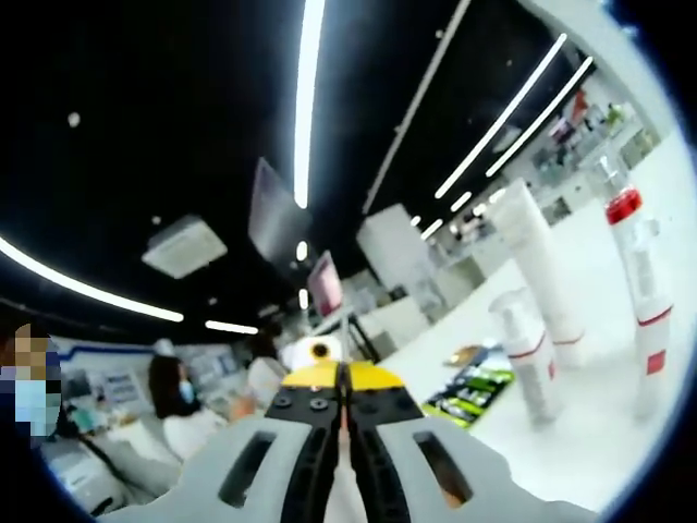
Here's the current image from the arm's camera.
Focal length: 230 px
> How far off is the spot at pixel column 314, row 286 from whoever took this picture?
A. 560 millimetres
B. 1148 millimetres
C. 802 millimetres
B.
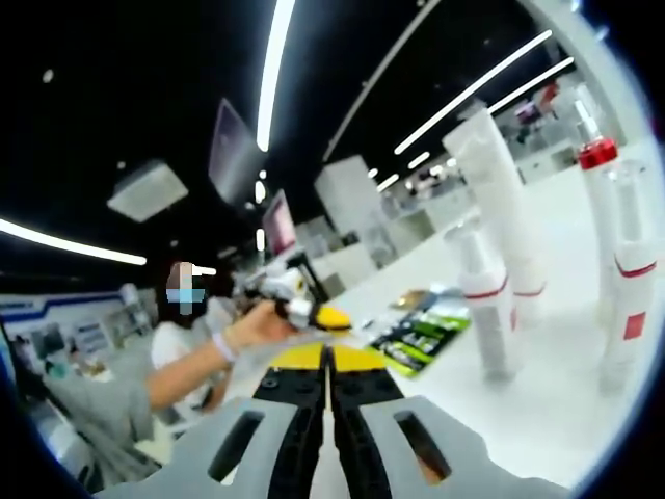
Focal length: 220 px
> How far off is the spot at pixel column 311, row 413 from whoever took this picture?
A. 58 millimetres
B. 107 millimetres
A.
